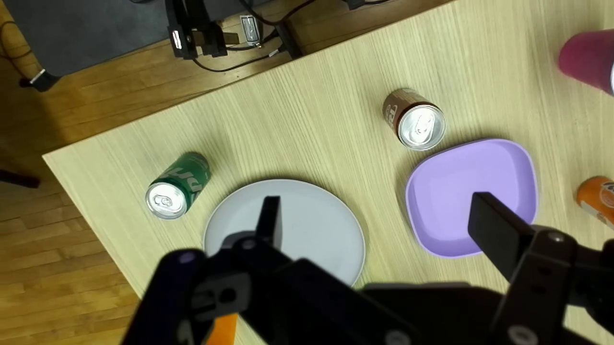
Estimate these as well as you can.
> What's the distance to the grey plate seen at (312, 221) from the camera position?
56.9 cm
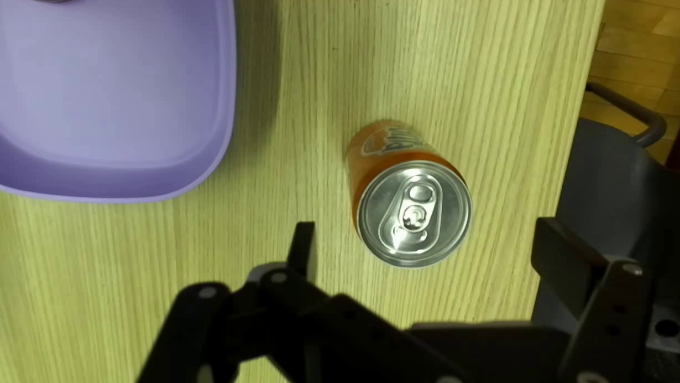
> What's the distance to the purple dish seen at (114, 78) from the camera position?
25.9 cm
